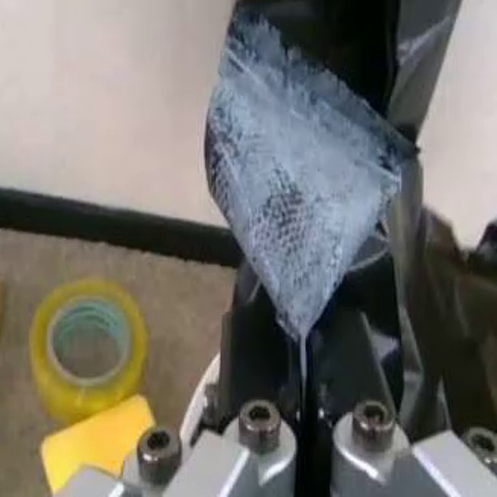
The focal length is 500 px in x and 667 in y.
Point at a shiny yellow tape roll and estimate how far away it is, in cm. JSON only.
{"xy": [84, 304], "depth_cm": 54.1}
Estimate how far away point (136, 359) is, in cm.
53.3
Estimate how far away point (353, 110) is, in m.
0.109
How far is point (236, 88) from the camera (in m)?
0.106
